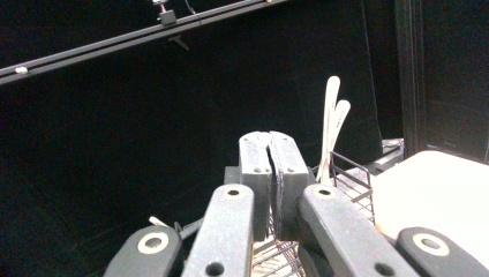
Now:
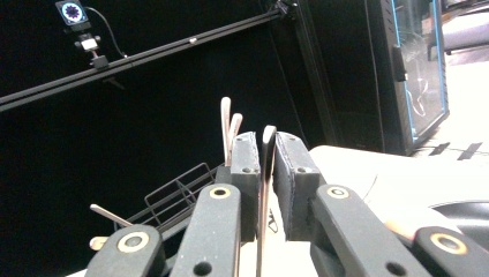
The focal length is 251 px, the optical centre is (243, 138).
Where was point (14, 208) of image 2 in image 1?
[81, 159]
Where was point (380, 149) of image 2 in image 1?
[477, 152]
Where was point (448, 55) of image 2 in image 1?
out of view
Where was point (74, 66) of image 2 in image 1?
[142, 20]
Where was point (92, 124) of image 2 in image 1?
[155, 84]
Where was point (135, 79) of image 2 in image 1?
[201, 39]
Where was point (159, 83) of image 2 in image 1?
[226, 46]
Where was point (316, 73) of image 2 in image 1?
[410, 49]
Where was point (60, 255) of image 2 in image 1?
[118, 208]
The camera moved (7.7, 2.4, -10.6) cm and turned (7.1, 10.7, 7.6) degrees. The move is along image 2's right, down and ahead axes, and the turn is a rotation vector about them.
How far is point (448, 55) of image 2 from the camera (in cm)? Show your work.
In image 1: out of view, so can't triangulate
Depth by eye: about 301.6 cm
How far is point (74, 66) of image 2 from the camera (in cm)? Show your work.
In image 1: (142, 20)
Lens distortion: small
Without the rotation = (142, 20) rotated by (-7.1, -10.7, -7.6) degrees = (75, 64)
Disparity in y = 64 - 66 = -2 px, too small to triangulate
Depth by eye: about 92.3 cm
